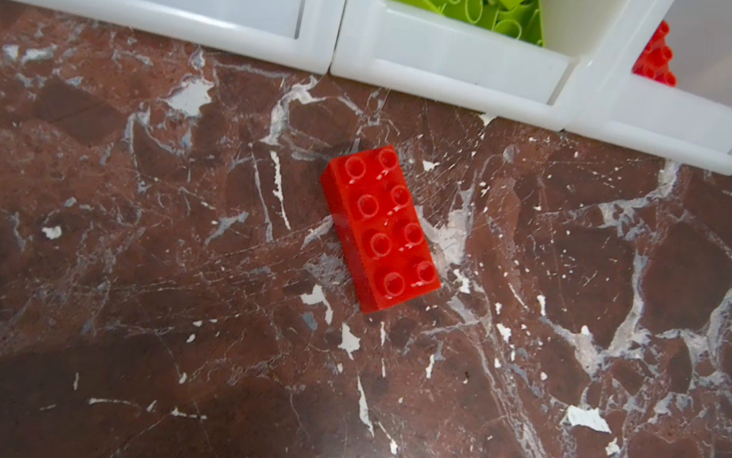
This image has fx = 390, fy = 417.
Query: What depth would a depth sensor at the camera report for point (668, 144)? Reply in plain English.
Result: Somewhere near 22.6 cm.
Query: What depth would a depth sensor at the camera report for point (85, 203)? Reply in plain English.
Result: Somewhere near 14.2 cm.
Query: What depth would a depth sensor at the camera report for point (689, 155)? Reply in plain English.
Result: Somewhere near 23.4 cm.
Query: What depth would a depth sensor at the camera report for point (720, 395)? Reply in plain English.
Result: Somewhere near 24.4 cm.
Query: What depth would a depth sensor at the camera report for point (354, 437)? Reply in plain English.
Result: Somewhere near 15.9 cm.
Query: What depth would a depth sensor at the camera report for point (306, 345)? Reply in plain English.
Result: Somewhere near 16.1 cm.
Query: Compute the depth of point (238, 107) in camera coordinates. Reply in plain English.
Result: 17.7 cm or so.
